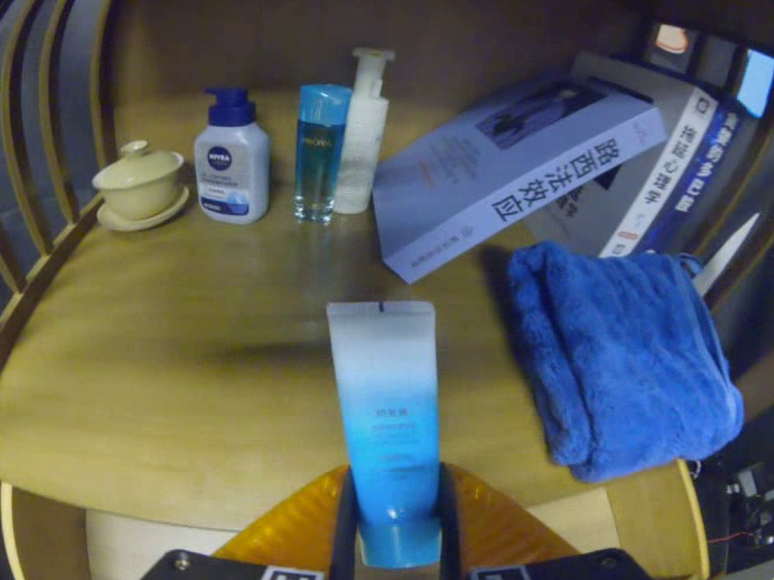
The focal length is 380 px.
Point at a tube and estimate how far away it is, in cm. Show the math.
Location: (385, 407)
Edge pixels: (344, 436), (438, 433)
Apparent size = sqrt((438 - 344)**2 + (436 - 433)**2) = 94 px
Real size ~ 3.1 cm
Depth = focal length * real size / apparent size = 380 * 3.1 / 94 = 12.5 cm
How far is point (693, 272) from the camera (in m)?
0.241
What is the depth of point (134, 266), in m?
0.243
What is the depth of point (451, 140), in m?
0.305
